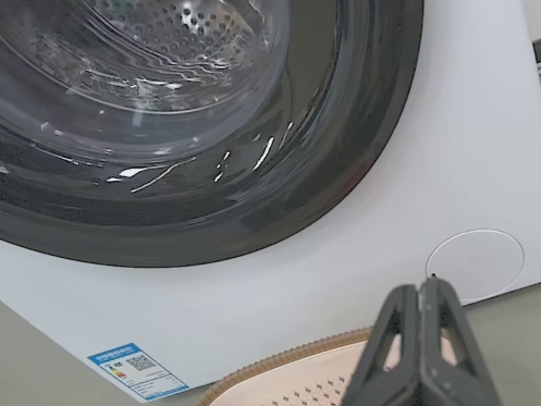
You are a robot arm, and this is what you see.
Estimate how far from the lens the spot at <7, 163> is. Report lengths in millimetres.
539

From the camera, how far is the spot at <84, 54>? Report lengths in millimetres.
516

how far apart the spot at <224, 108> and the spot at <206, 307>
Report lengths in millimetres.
250

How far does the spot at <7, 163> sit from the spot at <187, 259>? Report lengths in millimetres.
169

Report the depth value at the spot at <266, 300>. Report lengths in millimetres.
633

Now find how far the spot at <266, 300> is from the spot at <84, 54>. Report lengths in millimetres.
300

